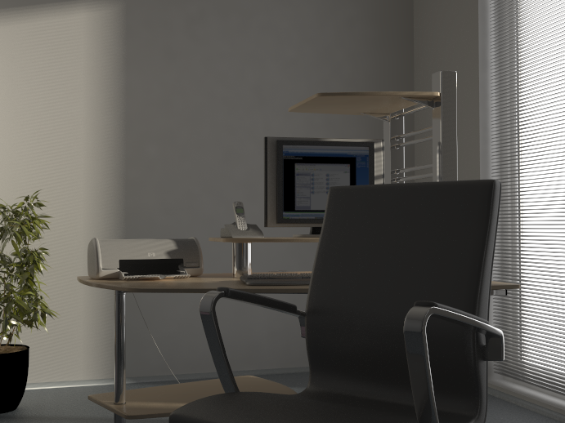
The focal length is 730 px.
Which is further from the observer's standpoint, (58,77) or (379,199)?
(58,77)

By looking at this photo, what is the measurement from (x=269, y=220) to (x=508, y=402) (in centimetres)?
182

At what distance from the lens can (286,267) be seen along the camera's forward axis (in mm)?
4677

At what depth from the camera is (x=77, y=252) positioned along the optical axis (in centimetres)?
430

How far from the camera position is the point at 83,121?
432cm

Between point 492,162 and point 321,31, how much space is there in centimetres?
145

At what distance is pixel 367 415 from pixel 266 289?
3.00 ft

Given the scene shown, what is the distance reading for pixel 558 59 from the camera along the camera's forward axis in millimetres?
3829

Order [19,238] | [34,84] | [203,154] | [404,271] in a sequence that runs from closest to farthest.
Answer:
[404,271] < [19,238] < [34,84] < [203,154]

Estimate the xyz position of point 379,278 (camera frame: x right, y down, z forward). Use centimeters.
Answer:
(24, 17, 183)

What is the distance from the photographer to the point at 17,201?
4203 millimetres

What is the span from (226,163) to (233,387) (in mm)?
2952

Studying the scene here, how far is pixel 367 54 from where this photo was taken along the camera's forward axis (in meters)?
4.88

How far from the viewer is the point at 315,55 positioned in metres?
4.77

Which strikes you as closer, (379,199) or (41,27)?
(379,199)

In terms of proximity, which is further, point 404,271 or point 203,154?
point 203,154

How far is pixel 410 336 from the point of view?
1358 millimetres

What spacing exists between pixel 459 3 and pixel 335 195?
2854mm

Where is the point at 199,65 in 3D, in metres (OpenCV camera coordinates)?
(-0.52, -0.92, 4.54)

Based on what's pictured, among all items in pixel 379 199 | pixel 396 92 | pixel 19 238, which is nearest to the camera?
pixel 379 199

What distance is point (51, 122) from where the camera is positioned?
14.0 ft

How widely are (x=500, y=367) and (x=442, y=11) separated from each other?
7.29 feet

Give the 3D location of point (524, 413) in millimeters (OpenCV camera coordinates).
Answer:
(1207, 1009, 3633)
